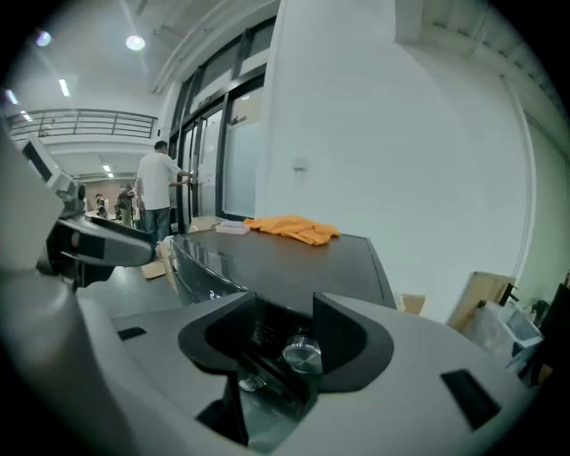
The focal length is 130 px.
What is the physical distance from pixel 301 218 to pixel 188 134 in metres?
3.390

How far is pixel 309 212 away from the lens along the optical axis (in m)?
0.936

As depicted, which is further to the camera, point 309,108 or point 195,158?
point 195,158

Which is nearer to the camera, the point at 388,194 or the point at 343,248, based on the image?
the point at 343,248

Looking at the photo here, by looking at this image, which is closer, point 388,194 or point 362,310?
point 362,310

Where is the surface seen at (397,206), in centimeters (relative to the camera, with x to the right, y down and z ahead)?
(67.0, -12.3, 65.5)

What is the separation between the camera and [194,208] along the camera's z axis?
2243mm

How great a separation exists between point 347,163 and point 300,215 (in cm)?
47.8

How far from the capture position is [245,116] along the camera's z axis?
1.517m

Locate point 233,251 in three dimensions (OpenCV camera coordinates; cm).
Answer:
(-12.9, 6.3, 33.0)

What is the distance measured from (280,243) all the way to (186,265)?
0.267 metres

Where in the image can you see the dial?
(302,354)

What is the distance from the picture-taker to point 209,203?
2028mm

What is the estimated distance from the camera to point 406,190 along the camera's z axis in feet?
2.014

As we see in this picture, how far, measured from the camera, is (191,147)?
2.121m

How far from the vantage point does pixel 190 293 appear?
29.6cm

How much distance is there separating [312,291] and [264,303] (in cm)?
7.5

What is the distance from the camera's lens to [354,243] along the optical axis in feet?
1.479
